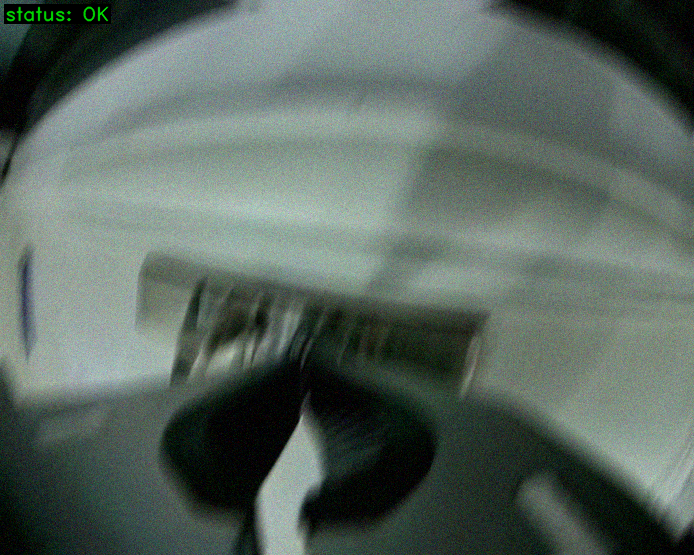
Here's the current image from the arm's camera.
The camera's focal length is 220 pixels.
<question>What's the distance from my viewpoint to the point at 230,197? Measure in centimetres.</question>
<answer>The point at 230,197 sits about 12.5 cm away.</answer>
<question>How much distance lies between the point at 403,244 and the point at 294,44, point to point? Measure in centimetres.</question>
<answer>Somewhere around 18.8 cm.</answer>
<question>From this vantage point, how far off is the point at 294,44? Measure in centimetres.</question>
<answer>That's 12.1 cm.</answer>
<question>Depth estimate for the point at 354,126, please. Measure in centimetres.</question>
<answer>The point at 354,126 sits about 10.6 cm away.</answer>
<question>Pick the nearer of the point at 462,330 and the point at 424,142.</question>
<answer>Looks like the point at 424,142.</answer>
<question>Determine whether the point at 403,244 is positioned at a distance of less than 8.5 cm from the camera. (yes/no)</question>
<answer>no</answer>
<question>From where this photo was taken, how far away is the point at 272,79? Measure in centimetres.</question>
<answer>Depth: 12.5 cm.</answer>
